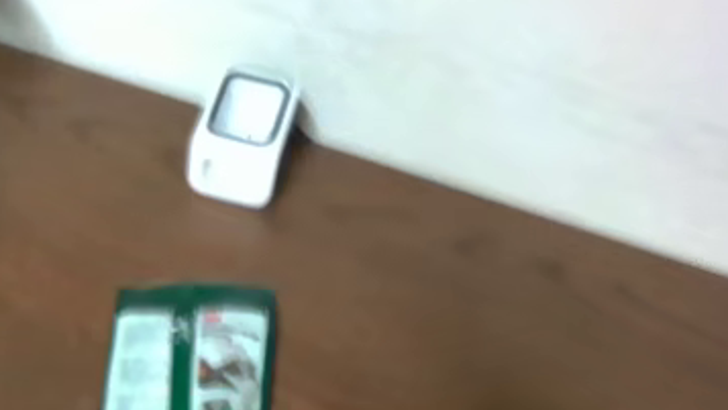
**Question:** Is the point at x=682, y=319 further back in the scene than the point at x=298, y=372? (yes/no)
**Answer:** Yes.

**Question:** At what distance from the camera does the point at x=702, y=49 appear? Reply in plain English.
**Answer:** Approximately 621 mm.

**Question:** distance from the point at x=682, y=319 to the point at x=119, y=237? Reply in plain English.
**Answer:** Approximately 559 mm.

